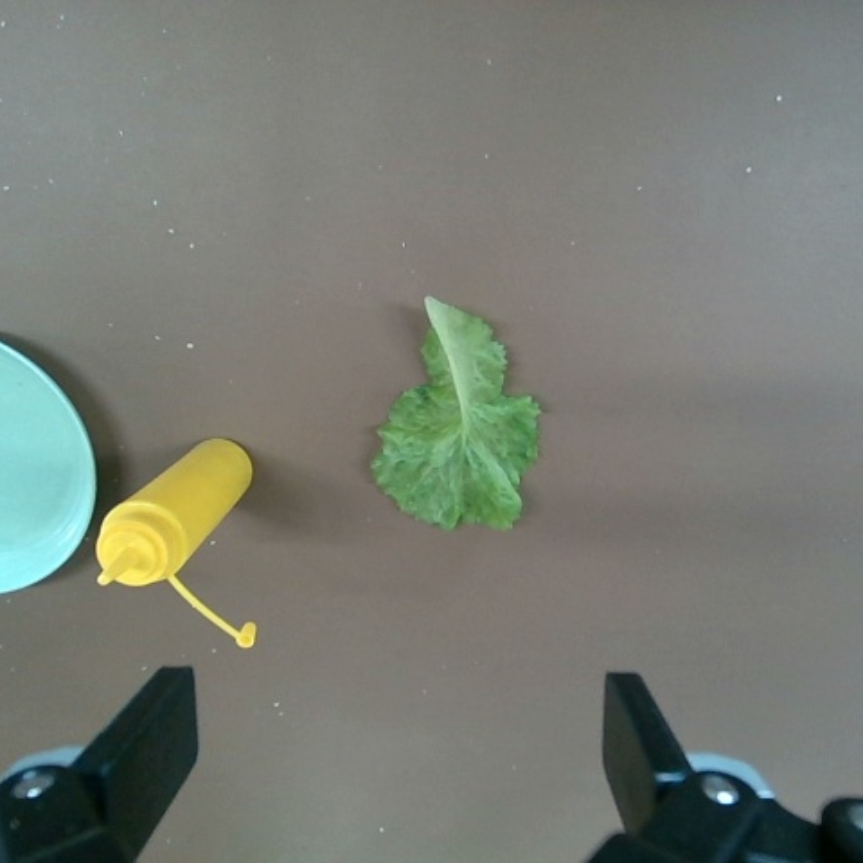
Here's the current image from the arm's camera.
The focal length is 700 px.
Prompt: Are you pointing at the green lettuce leaf at (461, 441) closely enough that the miss is under 4 cm?
Response: Yep

Prompt: Give me the range from the camera to the yellow squeeze bottle at (150, 534). Answer in centimeters. Roughly is fine.
Response: Approx. 36 cm

Prompt: What's the along-axis gap between the gripper tips and the green lettuce leaf at (461, 441)? Answer in centimeters. Roughly is fine.
Response: Approx. 32 cm

Prompt: Need the left-right offset of the yellow squeeze bottle at (150, 534) wrt the fingertips. Answer in centimeters. Roughly is fine.
Response: Left 15 cm

